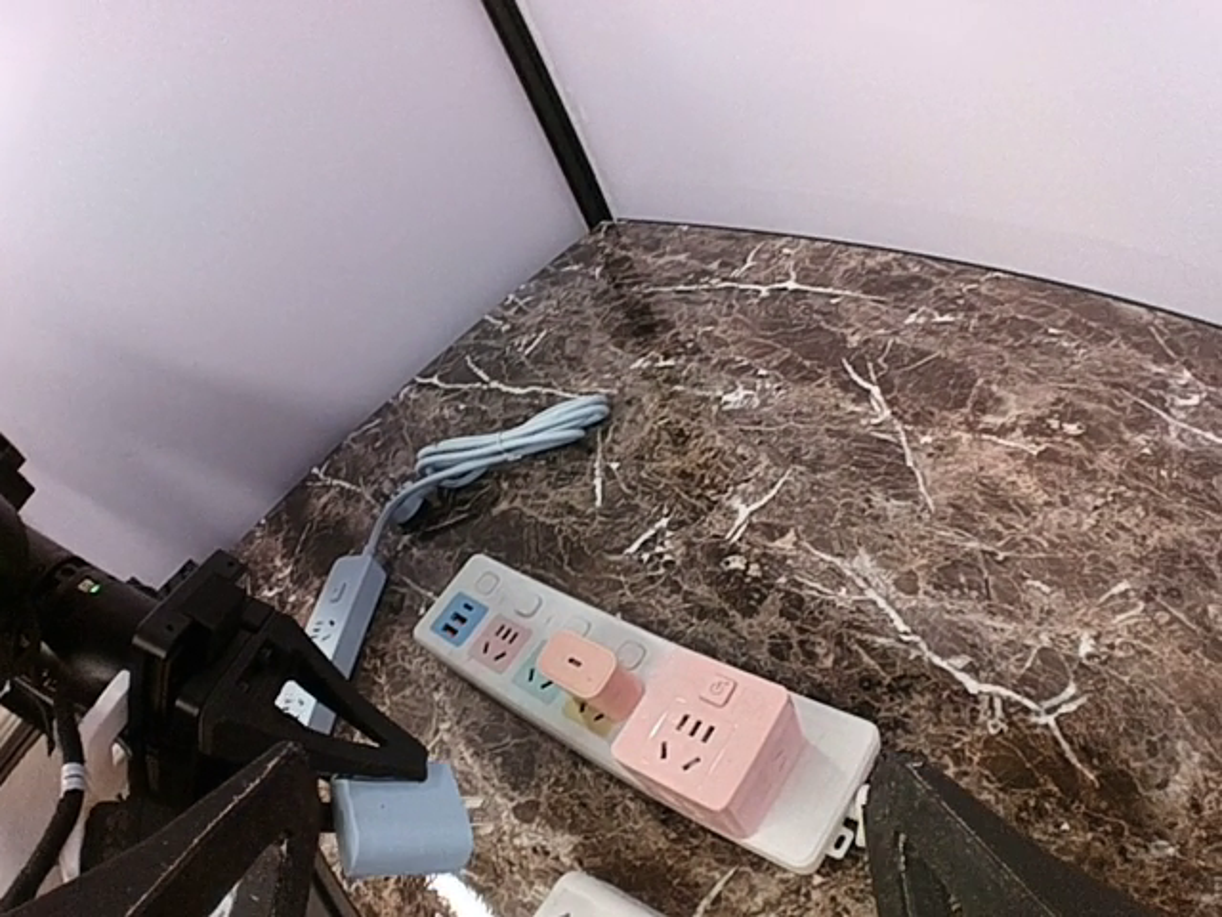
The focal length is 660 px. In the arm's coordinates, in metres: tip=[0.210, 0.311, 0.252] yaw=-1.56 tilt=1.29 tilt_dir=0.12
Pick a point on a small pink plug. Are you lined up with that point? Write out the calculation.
Small pink plug: at (579, 663)
Going straight down, the gripper lands: below the picture
Offset right in the picture ~ -0.075 m
Offset up in the picture ~ 0.129 m
Picture right, in the arm's axes = (cos(yaw), sin(yaw)) = (cos(-1.56), sin(-1.56)) = (0.011, -1.000)
Picture up, in the arm's axes = (-sin(yaw), cos(yaw)) = (1.000, 0.011)
Move = offset right * picture right + offset up * picture up = -0.075 * (0.011, -1.000) + 0.129 * (1.000, 0.011) = (0.128, 0.076) m
Target = tip + move = (0.210, 0.311) + (0.128, 0.076) = (0.338, 0.387) m
Length of the move = sqrt(0.128**2 + 0.076**2) = 0.149 m
Lined up (within 0.02 m)? 0.149 >= 0.02, so no
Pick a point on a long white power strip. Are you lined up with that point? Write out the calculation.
Long white power strip: at (489, 625)
Going straight down, the gripper lands: below the picture
Offset right in the picture ~ -0.156 m
Offset up in the picture ~ 0.195 m
Picture right, in the arm's axes = (cos(yaw), sin(yaw)) = (cos(-1.56), sin(-1.56)) = (0.011, -1.000)
Picture up, in the arm's axes = (-sin(yaw), cos(yaw)) = (1.000, 0.011)
Move = offset right * picture right + offset up * picture up = -0.156 * (0.011, -1.000) + 0.195 * (1.000, 0.011) = (0.193, 0.158) m
Target = tip + move = (0.210, 0.311) + (0.193, 0.158) = (0.403, 0.469) m
Length of the move = sqrt(0.193**2 + 0.158**2) = 0.249 m
Lined up (within 0.02 m)? 0.249 >= 0.02, so no
